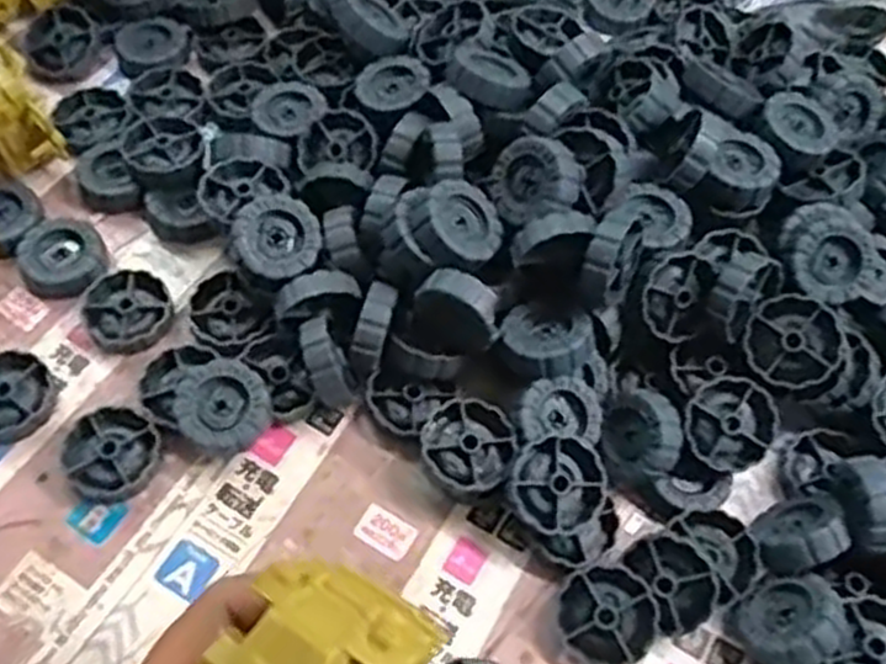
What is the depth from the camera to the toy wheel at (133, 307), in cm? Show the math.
Edge pixels: (80, 312), (175, 312)
Real span across the view ≈ 4.3 cm
Apparent span = 175 - 80 = 95 px
Focal length ≈ 940 px
Depth = focal length × real span / apparent span = 940 × 4.3 / 95 = 42.5 cm
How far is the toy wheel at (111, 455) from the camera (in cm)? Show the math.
Edge pixels: (60, 455), (162, 455)
Real span across the view ≈ 4.2 cm
Apparent span = 162 - 60 = 102 px
Depth = focal length × real span / apparent span = 940 × 4.2 / 102 = 38.7 cm
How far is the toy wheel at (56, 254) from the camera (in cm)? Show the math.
Edge pixels: (15, 259), (109, 259)
Real span across the view ≈ 4.4 cm
Apparent span = 109 - 15 = 94 px
Depth = focal length × real span / apparent span = 940 × 4.4 / 94 = 44.0 cm
